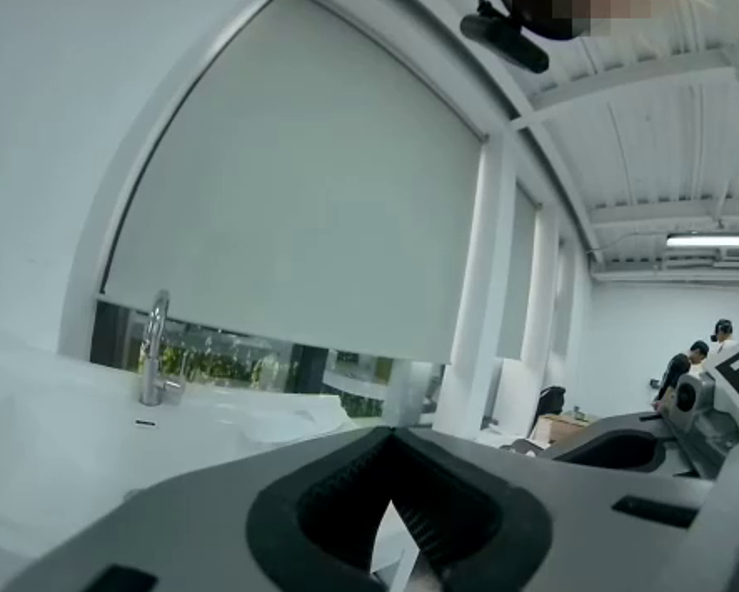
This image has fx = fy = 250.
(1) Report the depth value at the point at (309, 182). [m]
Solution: About 0.894 metres from the camera.
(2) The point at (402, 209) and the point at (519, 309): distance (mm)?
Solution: Around 1423 millimetres, point to point.
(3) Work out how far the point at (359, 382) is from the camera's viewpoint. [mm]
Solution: Roughly 1519 millimetres.
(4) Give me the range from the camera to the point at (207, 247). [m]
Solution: Somewhere near 0.712 metres.
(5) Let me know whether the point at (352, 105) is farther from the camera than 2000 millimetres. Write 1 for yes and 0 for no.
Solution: 0
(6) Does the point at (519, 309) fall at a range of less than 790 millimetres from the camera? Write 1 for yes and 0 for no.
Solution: 0
